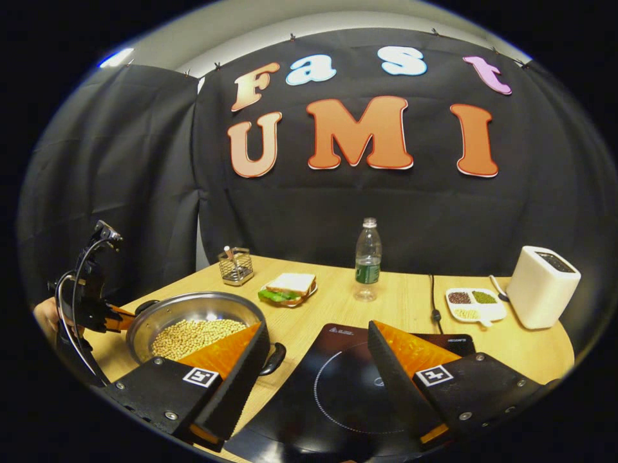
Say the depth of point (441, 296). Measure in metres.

0.453 m

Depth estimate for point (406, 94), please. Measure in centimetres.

47.4 cm

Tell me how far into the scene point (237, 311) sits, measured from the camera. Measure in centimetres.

38.0 cm

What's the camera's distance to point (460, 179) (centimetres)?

50.9 cm

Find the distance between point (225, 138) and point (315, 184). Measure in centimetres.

49.8 cm

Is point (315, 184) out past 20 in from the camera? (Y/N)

Y

